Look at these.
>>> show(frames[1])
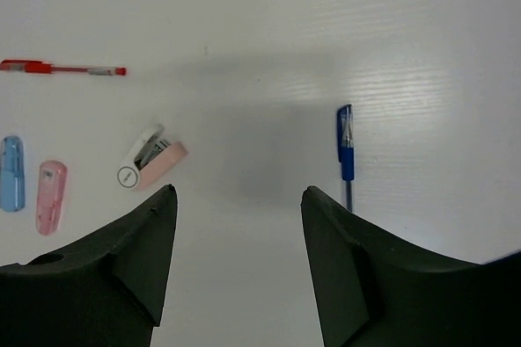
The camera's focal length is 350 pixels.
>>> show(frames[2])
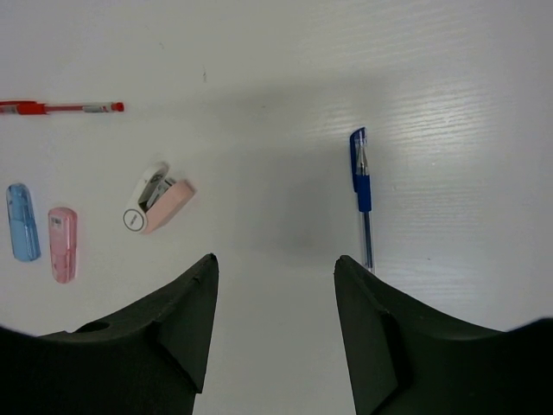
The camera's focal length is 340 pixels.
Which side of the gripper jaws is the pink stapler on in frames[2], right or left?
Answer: left
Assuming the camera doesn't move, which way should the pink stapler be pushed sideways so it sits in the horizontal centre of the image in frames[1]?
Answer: right
